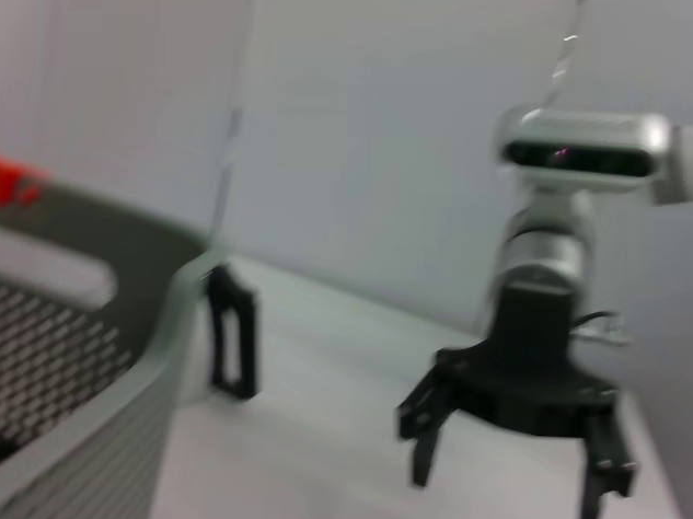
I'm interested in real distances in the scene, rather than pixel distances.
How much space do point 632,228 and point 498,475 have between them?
0.42 m

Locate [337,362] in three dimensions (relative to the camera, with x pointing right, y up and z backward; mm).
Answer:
(-9, -107, -687)

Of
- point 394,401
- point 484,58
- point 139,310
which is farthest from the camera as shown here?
point 484,58

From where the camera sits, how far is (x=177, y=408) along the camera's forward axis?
0.53m

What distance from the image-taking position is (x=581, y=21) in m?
0.81

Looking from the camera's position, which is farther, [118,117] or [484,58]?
[484,58]

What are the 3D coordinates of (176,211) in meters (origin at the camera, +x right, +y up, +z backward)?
(-0.213, 0.060, -0.838)

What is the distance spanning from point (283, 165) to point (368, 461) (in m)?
0.50

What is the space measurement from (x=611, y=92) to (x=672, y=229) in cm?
18.3

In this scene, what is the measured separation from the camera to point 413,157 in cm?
88.2

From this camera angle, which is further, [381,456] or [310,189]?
[310,189]

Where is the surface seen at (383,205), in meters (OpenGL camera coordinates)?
(0.051, 0.074, -0.904)

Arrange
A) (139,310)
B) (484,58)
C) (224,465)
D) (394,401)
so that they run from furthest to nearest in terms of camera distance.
(484,58) > (394,401) > (224,465) > (139,310)

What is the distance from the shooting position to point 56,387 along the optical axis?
38.0 cm

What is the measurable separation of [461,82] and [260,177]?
300 mm

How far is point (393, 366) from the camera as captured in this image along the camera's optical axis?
28.11 inches

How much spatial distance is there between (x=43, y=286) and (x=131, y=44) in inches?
13.70

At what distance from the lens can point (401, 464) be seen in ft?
1.76

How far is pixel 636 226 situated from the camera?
2.742ft

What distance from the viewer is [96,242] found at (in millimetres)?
354

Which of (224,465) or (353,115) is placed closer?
(224,465)

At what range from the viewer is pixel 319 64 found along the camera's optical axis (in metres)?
0.88

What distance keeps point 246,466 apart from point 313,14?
0.61 metres
